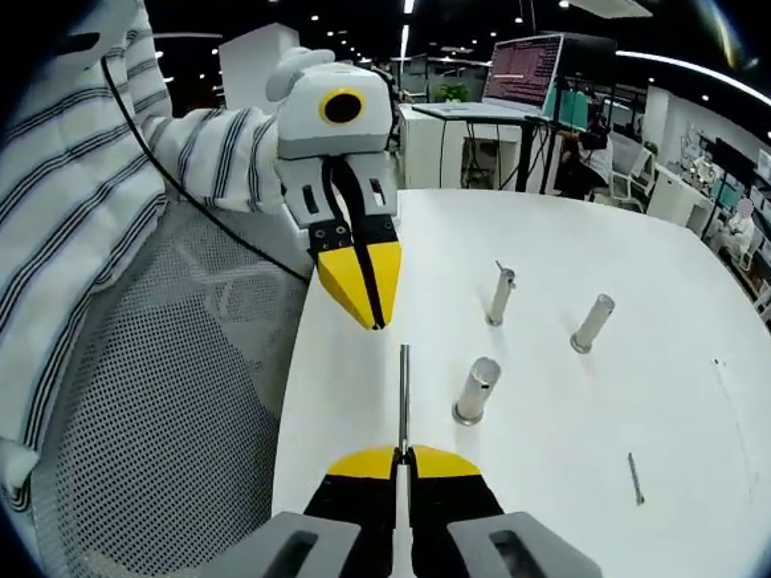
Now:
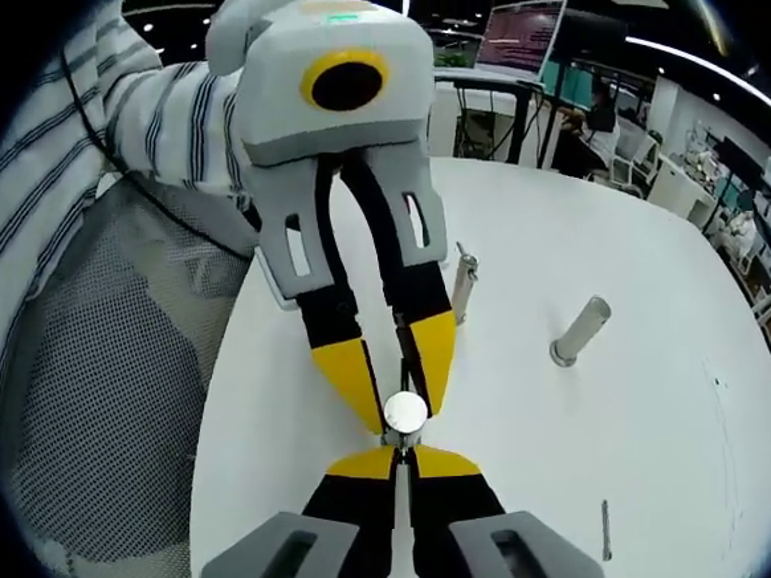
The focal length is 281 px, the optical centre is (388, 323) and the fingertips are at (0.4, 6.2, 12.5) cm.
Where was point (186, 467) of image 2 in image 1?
[257, 475]
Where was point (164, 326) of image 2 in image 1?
[217, 334]
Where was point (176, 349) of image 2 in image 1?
[229, 357]
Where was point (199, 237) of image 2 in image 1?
[256, 255]
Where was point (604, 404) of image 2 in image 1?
[618, 381]
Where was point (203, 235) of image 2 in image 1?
[259, 252]
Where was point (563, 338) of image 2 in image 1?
[580, 331]
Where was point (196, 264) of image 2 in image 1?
[258, 281]
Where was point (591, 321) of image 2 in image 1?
[600, 314]
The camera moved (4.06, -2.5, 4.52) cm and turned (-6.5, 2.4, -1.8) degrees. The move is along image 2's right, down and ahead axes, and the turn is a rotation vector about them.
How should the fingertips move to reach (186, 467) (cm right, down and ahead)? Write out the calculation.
Match in image 1: (257, 475)
Lens distortion: too large to triangulate
Depth ≈ 17.3 cm
Right of the camera ≈ -17.7 cm
Down from the camera ≈ 12.6 cm
Offset = (right, down, depth) − fingertips = (-17.7, 12.6, 17.3) − (0.4, 6.2, 12.5) = (-18.1, 6.4, 4.8) cm
Between the fingers? no
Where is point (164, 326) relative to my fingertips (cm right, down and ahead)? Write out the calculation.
Match in image 1: (217, 334)
Lens distortion: too large to triangulate
Depth ≈ 19.3 cm
Right of the camera ≈ -20.1 cm
Down from the camera ≈ 0.3 cm
Offset = (right, down, depth) − fingertips = (-20.1, 0.3, 19.3) − (0.4, 6.2, 12.5) = (-20.5, -5.9, 6.8) cm
Between the fingers? no
